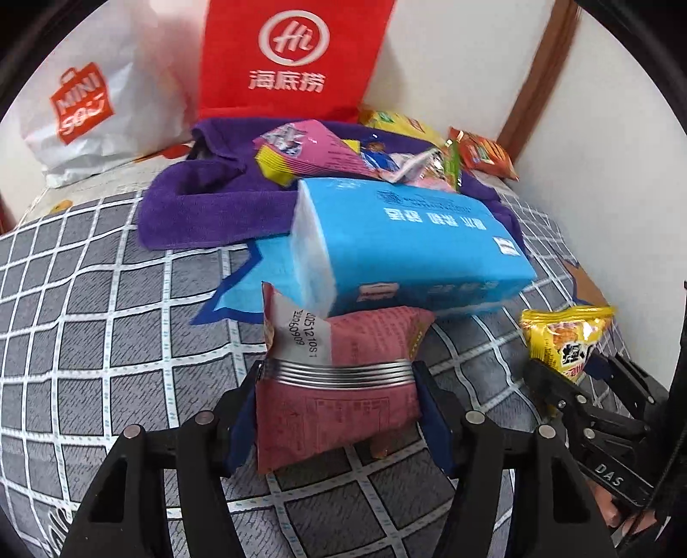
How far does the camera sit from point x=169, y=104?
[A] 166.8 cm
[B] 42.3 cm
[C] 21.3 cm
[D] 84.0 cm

[C] 21.3 cm

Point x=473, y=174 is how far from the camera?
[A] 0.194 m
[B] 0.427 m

[B] 0.427 m

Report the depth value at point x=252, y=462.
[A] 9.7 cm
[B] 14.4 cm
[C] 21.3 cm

[A] 9.7 cm

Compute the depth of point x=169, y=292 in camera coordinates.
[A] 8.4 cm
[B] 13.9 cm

[B] 13.9 cm

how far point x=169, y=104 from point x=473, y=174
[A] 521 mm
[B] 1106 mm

[A] 521 mm

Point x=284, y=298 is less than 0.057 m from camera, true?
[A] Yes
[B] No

[B] No

